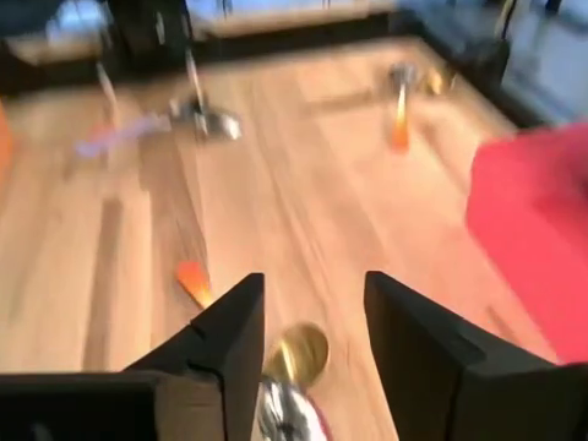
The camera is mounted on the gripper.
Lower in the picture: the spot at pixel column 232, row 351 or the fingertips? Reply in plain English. In the picture, the spot at pixel column 232, row 351 appears lower than the fingertips.
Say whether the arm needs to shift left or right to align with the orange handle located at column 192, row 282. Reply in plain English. To bring the tool in line with the orange handle located at column 192, row 282, nudge it left.
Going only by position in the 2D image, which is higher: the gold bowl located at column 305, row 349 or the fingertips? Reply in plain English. In the 2D image, the fingertips appear higher than the gold bowl located at column 305, row 349.
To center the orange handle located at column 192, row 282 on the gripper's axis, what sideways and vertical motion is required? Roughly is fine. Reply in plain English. The alignment correction needed for the orange handle located at column 192, row 282 in the gripper frame is 8 centimeters to the left and 9 centimeters down.
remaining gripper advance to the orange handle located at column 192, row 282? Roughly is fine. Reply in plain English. Only counting the approach direction, the orange handle located at column 192, row 282 is forward of the fingertip plane by 16 centimeters.
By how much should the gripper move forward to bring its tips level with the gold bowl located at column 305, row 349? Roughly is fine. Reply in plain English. The forward distance from the fingertips along the gripper's pointing direction to the gold bowl located at column 305, row 349 is 10 centimeters.
